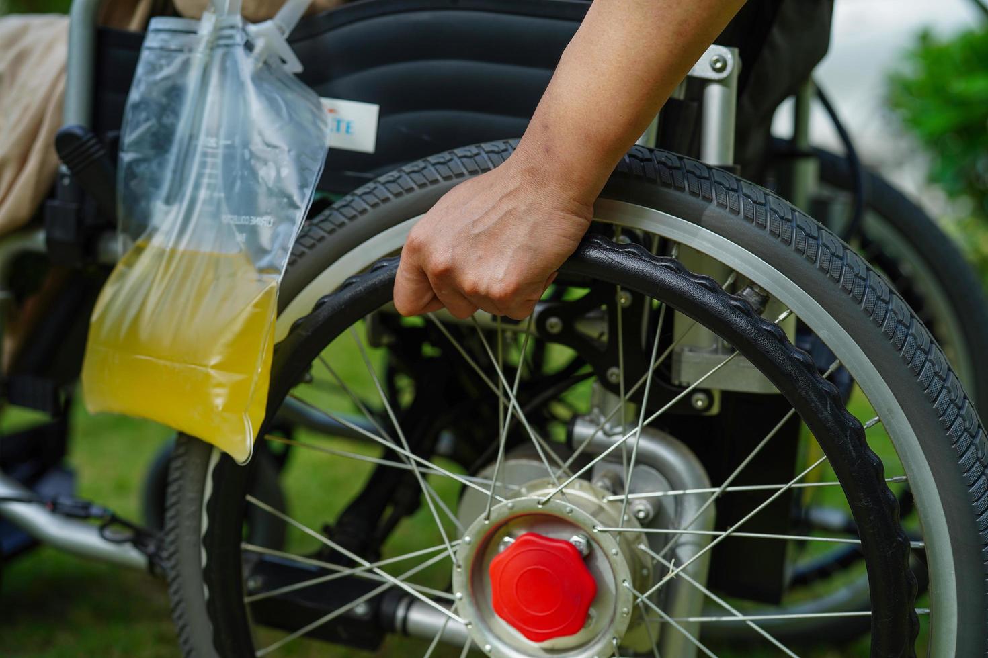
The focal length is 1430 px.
Say the depth of the black handle grip seen at 89,166. Answer: Around 102.7 cm.
Say the depth of the metal frame tube seen at 803,146. Answer: Around 126.0 cm.
Say the depth of the red plastic cap seen at 542,587. Answer: Around 93.3 cm.
Say the depth of the metal spoke seen at 739,535. Answer: Around 93.0 cm.
